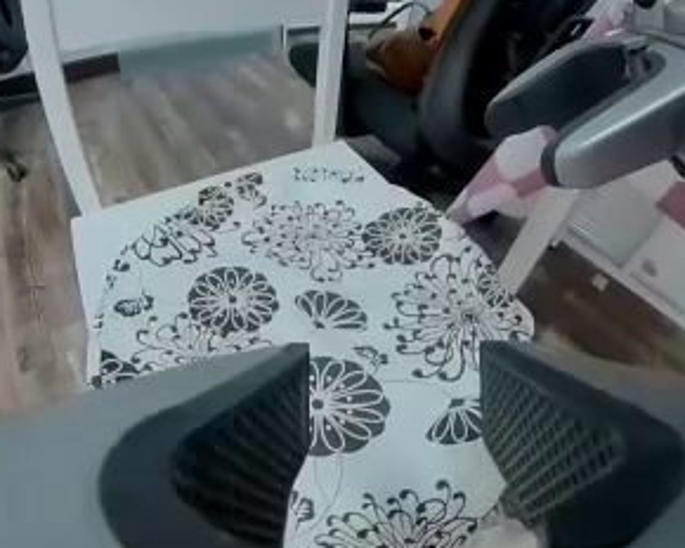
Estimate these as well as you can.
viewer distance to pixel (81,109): 120 cm
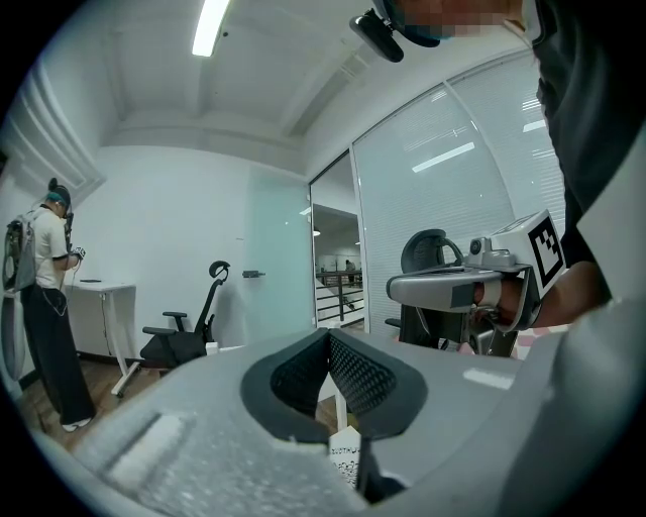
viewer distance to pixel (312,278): 197 cm
